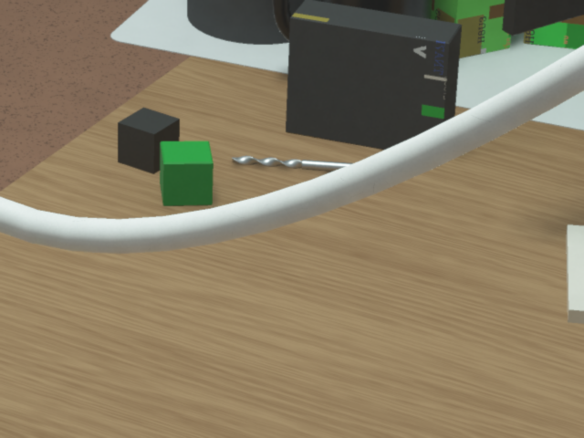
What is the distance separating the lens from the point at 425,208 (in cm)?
129.6

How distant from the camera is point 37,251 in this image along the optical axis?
48.73 inches

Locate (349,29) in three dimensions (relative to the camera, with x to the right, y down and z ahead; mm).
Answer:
(31, -103, 1329)

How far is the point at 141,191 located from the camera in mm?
1301

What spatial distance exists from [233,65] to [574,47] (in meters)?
0.211

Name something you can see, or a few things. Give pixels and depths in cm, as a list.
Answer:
- cube (145,138): 131.2 cm

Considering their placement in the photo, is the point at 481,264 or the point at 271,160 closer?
the point at 481,264

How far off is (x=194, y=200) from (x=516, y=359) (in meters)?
0.215

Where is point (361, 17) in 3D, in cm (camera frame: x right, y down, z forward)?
(3.8, -11.1, 133.9)

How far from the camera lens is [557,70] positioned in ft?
2.685

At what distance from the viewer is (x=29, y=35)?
3.376 m

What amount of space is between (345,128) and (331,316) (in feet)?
0.632

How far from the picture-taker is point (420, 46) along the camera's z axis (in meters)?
1.320

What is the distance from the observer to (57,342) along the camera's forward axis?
1.159 m

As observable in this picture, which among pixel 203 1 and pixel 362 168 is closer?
pixel 362 168

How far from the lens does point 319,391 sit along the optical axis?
44.48 inches

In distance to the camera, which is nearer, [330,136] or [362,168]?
[362,168]

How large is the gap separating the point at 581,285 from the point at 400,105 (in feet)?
0.590
